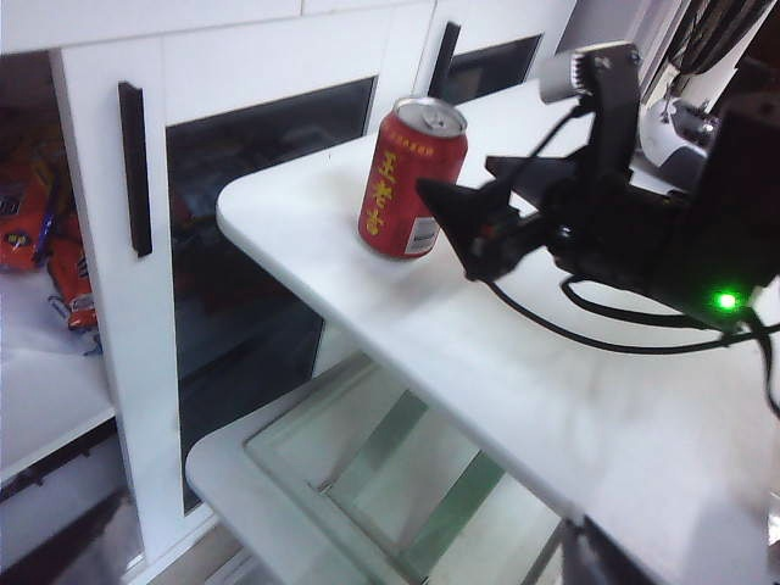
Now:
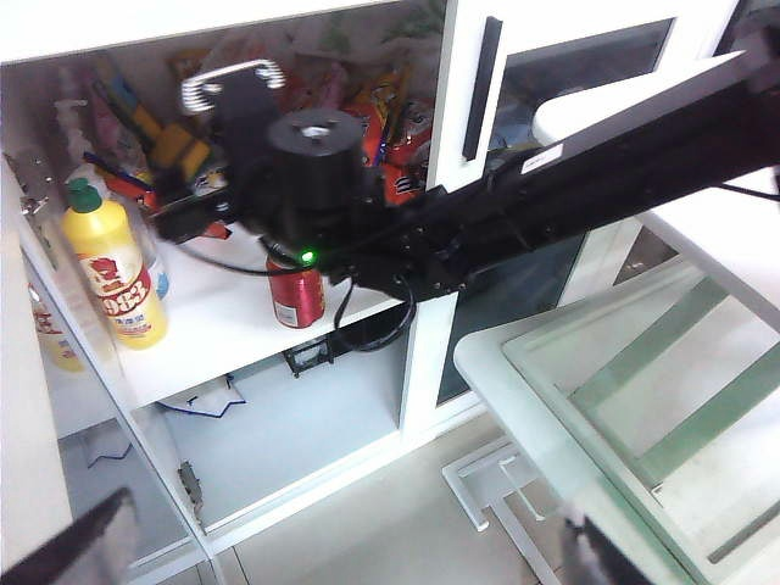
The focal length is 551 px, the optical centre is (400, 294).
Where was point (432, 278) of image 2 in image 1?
moved
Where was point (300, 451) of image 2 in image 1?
out of view
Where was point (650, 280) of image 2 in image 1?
hidden
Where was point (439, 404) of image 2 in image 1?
[187, 511]
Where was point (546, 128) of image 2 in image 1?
[230, 219]
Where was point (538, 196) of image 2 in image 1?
moved
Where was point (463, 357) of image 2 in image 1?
[197, 470]
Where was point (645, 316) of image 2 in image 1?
hidden
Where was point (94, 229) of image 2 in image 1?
out of view
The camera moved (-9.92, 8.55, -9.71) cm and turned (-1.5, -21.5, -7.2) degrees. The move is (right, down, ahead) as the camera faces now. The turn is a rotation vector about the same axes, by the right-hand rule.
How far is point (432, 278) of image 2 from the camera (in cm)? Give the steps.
Same point in image 1: it moved, so can't triangulate
Depth by eye ≈ 37.6 cm
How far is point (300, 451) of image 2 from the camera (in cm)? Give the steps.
Same point in image 1: out of view, so can't triangulate
Depth by eye ≈ 104.7 cm
